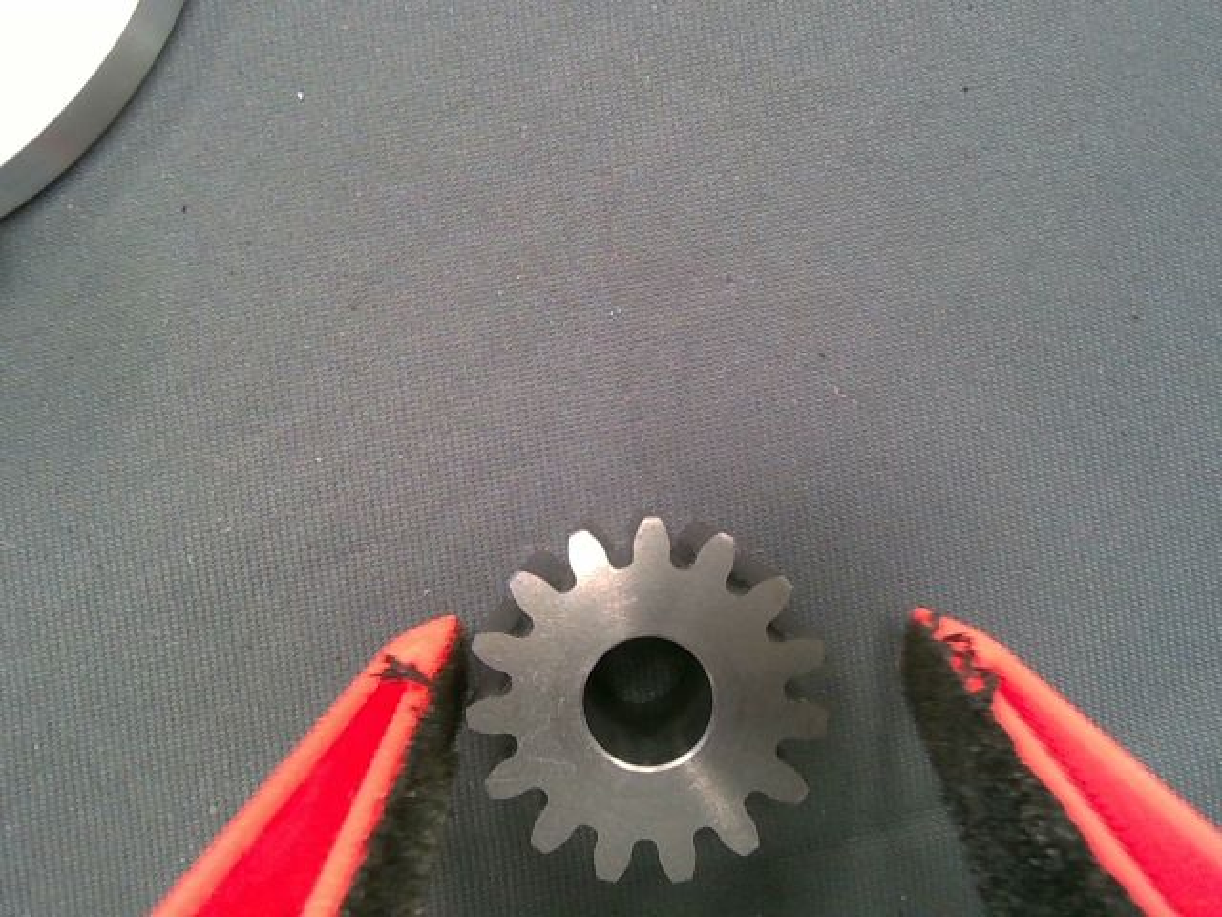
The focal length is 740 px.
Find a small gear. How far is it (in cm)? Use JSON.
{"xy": [655, 763], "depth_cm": 8.4}
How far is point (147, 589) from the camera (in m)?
0.10
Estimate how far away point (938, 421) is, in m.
0.11
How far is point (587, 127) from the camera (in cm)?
10.8
